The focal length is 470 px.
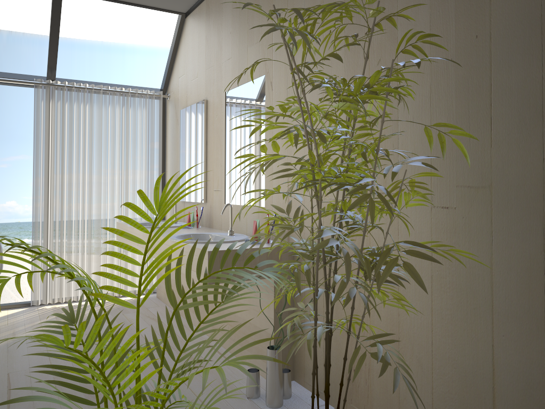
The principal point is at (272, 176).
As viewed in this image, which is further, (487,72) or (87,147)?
(87,147)

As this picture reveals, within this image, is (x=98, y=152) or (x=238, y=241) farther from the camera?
(x=98, y=152)

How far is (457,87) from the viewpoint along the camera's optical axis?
1744 mm

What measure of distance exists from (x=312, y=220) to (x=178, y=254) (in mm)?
1486

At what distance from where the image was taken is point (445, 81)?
1.79m

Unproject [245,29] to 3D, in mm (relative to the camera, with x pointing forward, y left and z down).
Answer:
(3337, 190, -1038)

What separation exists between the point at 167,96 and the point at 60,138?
3.69 feet

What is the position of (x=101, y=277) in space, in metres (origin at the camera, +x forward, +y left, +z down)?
(4.59, 1.66, 0.99)

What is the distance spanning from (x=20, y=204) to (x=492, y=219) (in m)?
14.2

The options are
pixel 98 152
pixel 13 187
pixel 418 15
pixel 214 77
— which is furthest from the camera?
pixel 13 187

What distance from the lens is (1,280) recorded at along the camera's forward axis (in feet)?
4.08

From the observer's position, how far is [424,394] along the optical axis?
186cm

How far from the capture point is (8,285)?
13199 mm

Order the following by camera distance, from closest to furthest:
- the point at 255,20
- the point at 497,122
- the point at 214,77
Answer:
the point at 497,122 → the point at 255,20 → the point at 214,77

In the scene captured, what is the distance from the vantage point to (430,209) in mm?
1851

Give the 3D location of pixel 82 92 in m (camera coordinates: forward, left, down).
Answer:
(4.54, 1.83, -0.80)

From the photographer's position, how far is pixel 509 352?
61.0 inches

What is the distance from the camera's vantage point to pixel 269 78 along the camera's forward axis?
3023mm

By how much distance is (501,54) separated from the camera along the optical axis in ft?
5.23

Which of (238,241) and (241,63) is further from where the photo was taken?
(241,63)

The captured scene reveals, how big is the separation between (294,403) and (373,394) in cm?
49

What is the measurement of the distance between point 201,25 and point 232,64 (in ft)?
2.66

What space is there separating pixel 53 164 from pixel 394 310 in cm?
356
